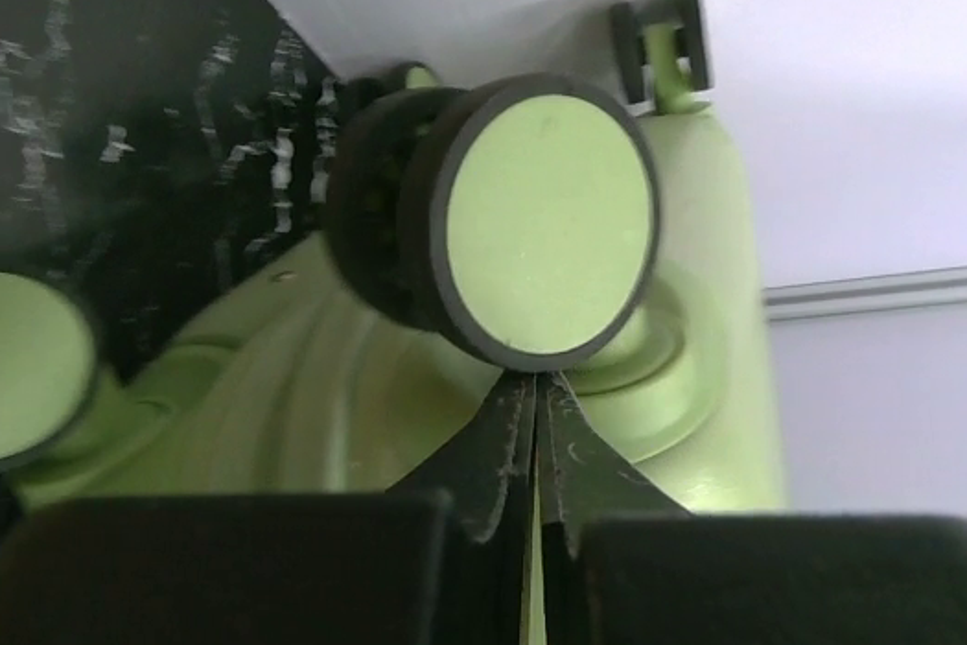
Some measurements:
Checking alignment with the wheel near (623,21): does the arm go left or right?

right

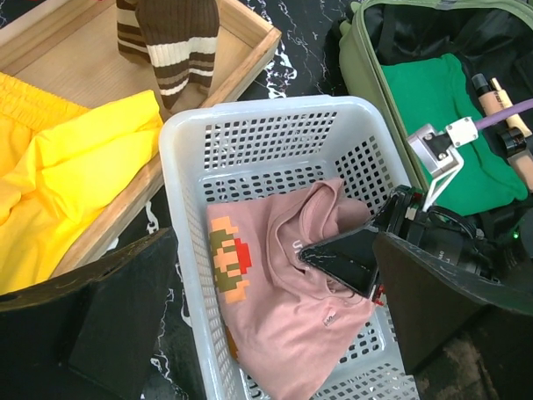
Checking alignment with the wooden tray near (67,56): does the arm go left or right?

left

